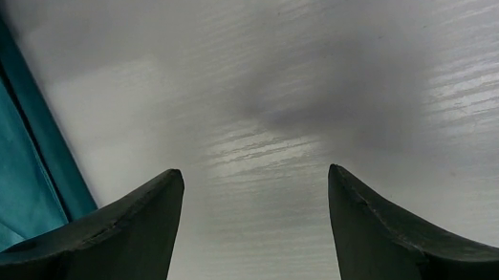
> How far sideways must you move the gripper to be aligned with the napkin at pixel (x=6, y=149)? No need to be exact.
left: 15 centimetres
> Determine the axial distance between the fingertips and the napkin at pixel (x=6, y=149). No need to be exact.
roughly 5 centimetres
